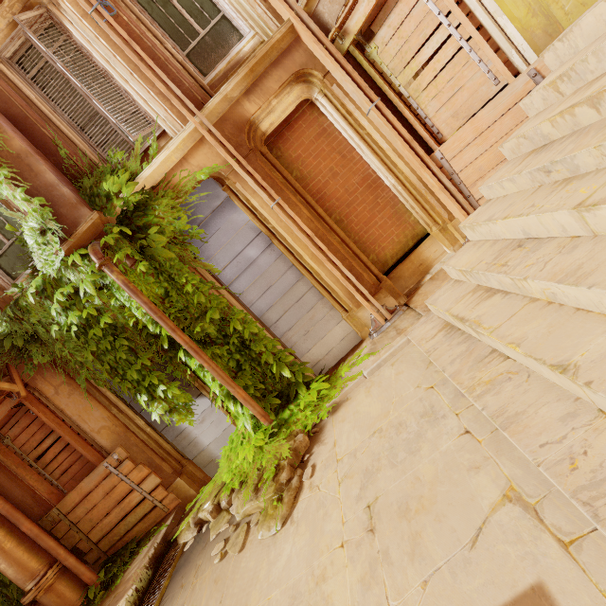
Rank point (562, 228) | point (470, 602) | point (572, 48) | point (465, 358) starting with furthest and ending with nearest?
point (572, 48) → point (465, 358) → point (562, 228) → point (470, 602)

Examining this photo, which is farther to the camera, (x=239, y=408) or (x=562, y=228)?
(x=239, y=408)

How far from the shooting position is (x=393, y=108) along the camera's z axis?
16.4 feet

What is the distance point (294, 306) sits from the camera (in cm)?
567

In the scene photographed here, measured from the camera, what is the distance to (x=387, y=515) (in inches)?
94.1

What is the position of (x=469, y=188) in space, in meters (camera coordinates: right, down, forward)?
(2.73, -1.88, 4.98)

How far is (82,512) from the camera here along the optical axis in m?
5.77

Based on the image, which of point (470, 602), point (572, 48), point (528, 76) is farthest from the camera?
point (528, 76)

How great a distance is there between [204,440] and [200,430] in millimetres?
234

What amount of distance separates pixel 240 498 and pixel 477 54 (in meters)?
7.02

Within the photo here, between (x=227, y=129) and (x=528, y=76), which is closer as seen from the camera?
(x=528, y=76)

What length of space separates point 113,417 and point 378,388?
4.94 m

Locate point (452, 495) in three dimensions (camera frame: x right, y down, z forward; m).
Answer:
(1.04, 1.35, 2.12)

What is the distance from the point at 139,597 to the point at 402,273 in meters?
6.50

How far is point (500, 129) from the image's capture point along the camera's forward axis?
4.41 meters

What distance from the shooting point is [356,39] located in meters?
4.61

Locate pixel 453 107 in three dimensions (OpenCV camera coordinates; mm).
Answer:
(2331, -3038, 4707)

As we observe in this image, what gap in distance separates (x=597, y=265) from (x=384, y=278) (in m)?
3.60

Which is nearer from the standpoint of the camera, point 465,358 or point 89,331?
point 465,358

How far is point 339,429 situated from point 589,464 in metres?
2.73

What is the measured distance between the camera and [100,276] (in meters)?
5.05

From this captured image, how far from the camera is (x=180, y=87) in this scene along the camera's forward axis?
4984 millimetres

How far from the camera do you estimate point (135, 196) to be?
493 cm
